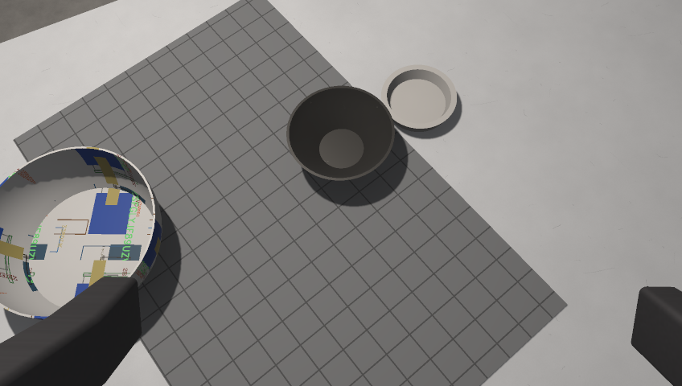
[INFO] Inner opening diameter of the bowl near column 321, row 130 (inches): 3.2
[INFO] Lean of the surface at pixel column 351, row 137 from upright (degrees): 90
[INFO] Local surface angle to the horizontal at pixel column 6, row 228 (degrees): 73
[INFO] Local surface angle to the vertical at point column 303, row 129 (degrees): 38
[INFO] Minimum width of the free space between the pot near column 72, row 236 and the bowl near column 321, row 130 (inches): 4.2
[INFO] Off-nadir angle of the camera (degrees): 23
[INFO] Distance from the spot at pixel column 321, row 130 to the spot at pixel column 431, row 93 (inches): 4.1
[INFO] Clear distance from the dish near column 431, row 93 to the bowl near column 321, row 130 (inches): 0.6
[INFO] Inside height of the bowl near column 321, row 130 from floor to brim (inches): 1.1
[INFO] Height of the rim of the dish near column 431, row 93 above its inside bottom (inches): 0.4
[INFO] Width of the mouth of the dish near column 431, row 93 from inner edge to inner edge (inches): 2.2
